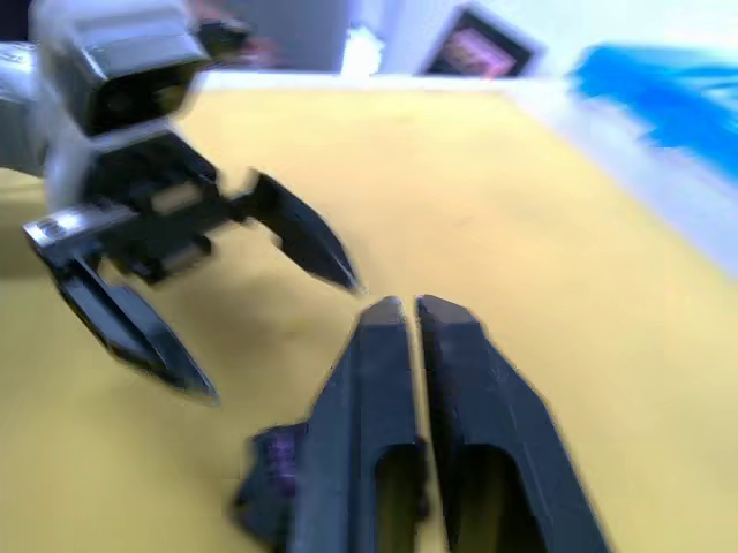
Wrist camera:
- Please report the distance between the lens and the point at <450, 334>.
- 7.9cm.
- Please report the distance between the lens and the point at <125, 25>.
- 13.6cm.
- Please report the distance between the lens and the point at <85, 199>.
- 17.1cm.
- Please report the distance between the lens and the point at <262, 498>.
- 15.5cm.
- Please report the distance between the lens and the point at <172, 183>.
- 17.7cm.
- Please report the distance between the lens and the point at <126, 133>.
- 16.3cm.
